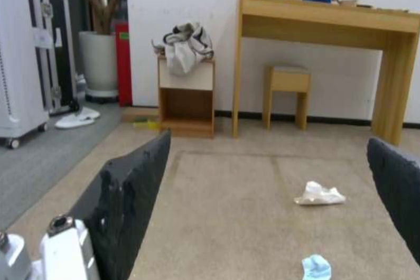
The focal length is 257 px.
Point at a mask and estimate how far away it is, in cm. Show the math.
Pixel: (316, 270)
Endpoints: (303, 271), (331, 271)
Span in pixels = 331 - 303 = 28 px
Actual span ≈ 9.9 cm
Depth = focal length * actual span / span in pixels = 257 * 9.9 / 28 = 90.9 cm
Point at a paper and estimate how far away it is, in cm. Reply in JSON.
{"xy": [319, 193], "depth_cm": 126.8}
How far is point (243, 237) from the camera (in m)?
1.066
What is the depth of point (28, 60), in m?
1.616
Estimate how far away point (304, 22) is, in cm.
218.0
